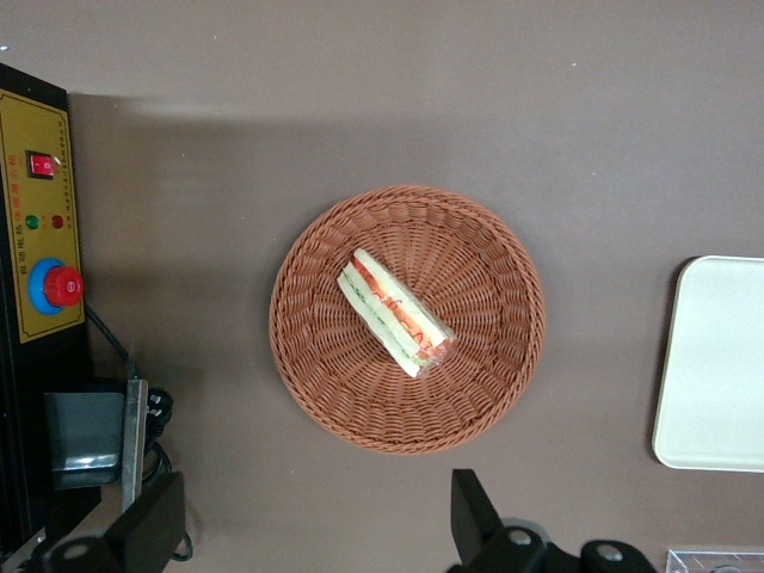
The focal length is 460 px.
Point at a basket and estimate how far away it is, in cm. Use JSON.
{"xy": [312, 388], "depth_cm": 51.6}
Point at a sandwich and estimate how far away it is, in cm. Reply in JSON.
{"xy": [395, 313], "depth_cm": 44.4}
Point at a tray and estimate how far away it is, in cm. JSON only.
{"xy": [716, 365], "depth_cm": 55.9}
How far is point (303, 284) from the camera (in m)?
0.507
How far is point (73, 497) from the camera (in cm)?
51.5
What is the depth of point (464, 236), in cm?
51.1
